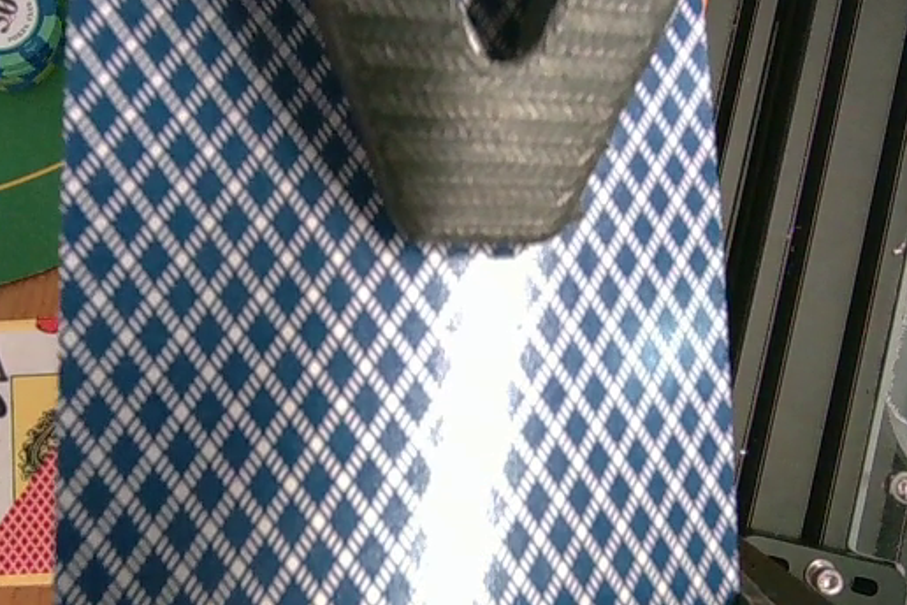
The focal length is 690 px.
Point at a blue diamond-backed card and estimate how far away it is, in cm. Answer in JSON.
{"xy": [384, 479], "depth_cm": 5.8}
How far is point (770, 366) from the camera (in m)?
0.27
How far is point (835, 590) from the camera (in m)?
0.26
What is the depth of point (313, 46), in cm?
6.2
